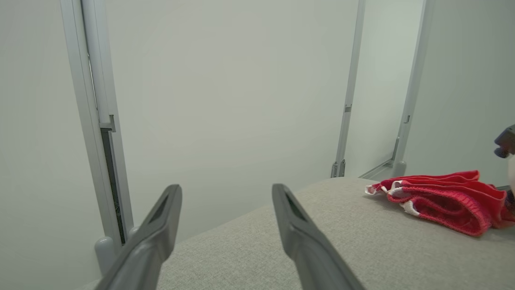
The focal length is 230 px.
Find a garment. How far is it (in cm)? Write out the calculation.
Pixel: (445, 202)
Edge pixels: (437, 223), (454, 173)
Size in the image = √((454 - 437)² + (223 - 173)²) = 53 px
Real size ≈ 7.4 cm
Distance = focal length · real size / size in the image = 230 · 7.4 / 53 = 32.1 cm
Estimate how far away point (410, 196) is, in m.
0.333
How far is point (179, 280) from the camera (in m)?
0.228
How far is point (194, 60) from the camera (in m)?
0.539
